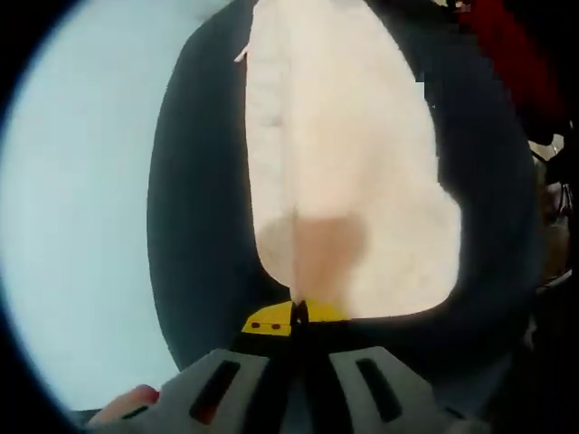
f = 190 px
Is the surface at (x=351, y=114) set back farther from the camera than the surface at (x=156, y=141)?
No.
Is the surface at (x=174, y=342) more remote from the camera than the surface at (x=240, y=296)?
Yes.
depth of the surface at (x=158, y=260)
33.1 centimeters.
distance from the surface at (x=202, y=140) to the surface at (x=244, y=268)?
19.6 centimeters.
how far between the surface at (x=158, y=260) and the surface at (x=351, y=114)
43.2 centimeters.
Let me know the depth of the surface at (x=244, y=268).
19.5 centimeters.
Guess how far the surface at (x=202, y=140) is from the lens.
24.5 centimeters.
